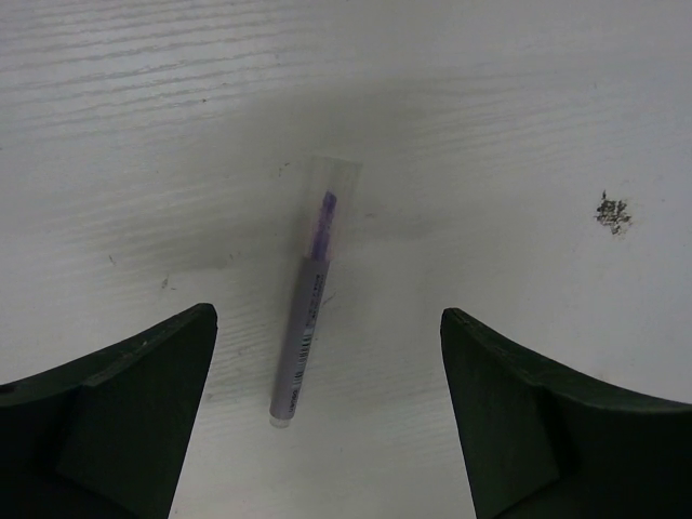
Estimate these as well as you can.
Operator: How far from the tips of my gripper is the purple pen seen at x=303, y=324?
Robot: approx. 2.8 cm
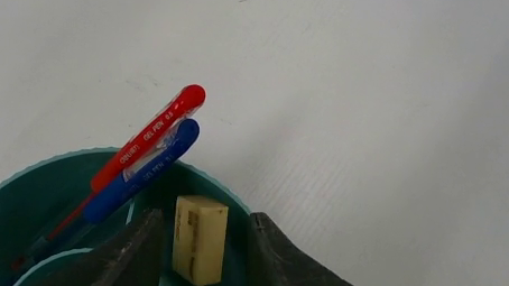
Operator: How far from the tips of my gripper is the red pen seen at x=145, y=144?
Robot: approx. 3.5 cm
